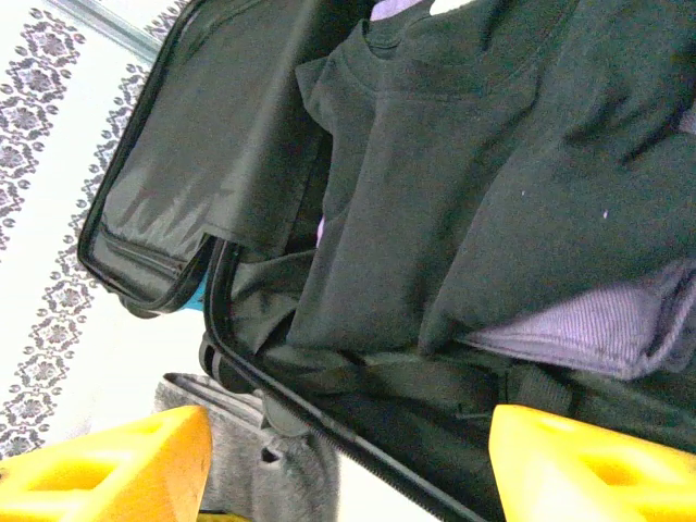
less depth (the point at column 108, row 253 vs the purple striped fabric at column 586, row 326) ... the purple striped fabric at column 586, row 326
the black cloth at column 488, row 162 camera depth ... 21.3 centimeters
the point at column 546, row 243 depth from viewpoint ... 15.1 centimeters
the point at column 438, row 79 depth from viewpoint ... 23.3 centimeters
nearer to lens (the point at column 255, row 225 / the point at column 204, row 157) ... the point at column 255, row 225
